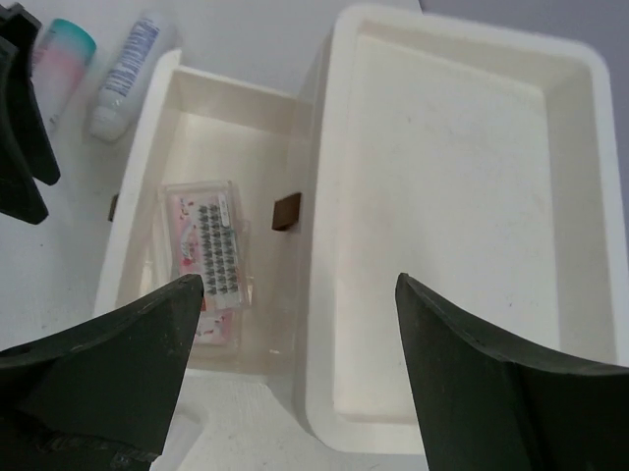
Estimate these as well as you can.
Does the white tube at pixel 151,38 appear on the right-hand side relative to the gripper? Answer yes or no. no
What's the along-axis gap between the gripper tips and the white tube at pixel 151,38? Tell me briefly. The white tube at pixel 151,38: 0.354 metres.
